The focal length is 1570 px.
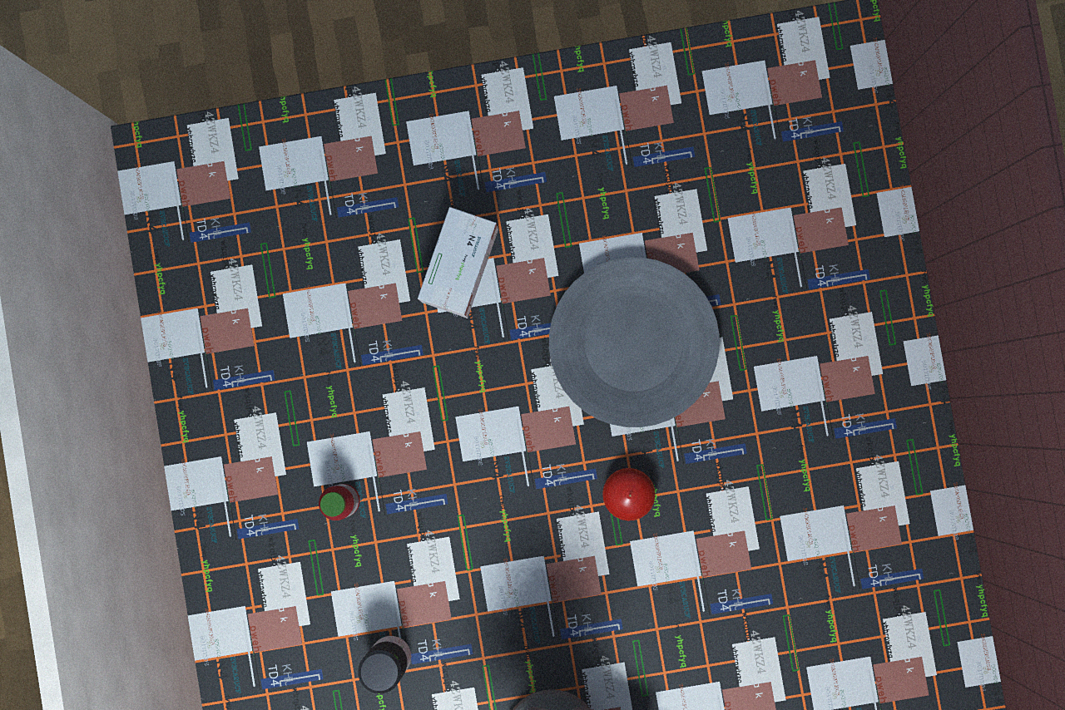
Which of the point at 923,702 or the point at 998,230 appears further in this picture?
the point at 923,702

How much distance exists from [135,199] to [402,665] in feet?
2.318

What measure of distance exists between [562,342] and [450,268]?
178 millimetres

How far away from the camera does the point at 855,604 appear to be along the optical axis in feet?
6.668

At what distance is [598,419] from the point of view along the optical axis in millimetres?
2025

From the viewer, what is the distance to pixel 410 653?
6.658 feet

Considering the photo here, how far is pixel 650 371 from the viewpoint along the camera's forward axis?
2.046m

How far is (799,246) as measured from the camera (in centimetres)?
205.3

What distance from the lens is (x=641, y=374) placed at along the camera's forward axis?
2.046 m

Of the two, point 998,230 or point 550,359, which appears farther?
point 550,359

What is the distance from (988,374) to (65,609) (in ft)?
3.489

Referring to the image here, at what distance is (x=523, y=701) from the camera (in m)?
2.010

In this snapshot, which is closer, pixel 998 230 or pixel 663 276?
pixel 998 230

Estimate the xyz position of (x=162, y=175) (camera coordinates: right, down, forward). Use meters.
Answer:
(-0.488, -0.238, 2.072)

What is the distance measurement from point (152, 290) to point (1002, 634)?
118.0 cm

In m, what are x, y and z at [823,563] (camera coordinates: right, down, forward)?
(0.377, 0.270, 2.036)

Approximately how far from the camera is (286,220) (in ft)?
6.781
